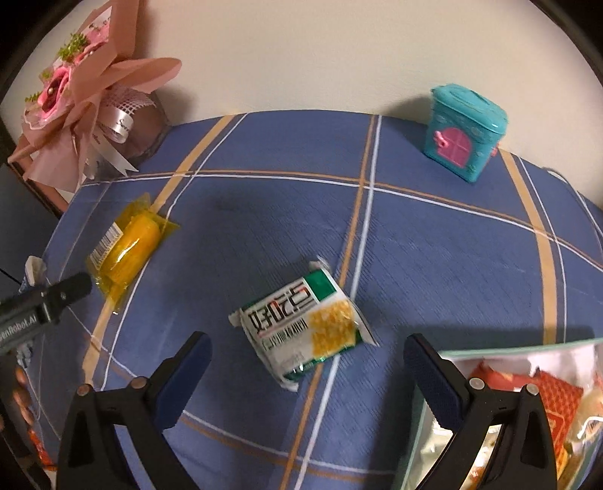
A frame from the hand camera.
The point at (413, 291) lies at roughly 0.152 metres from the camera.
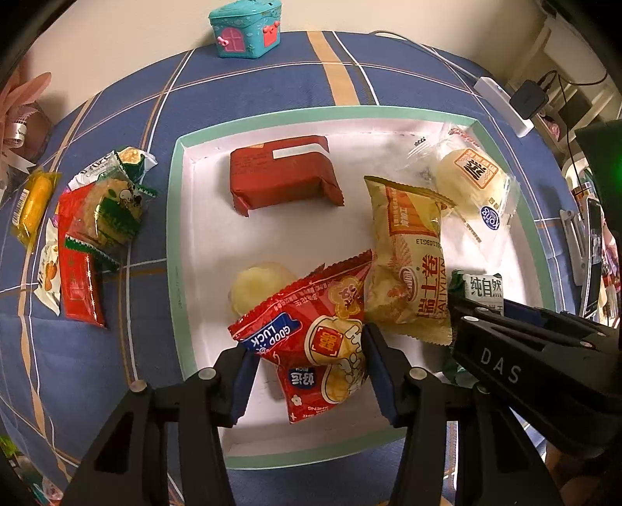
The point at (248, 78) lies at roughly 0.201 metres from the camera.
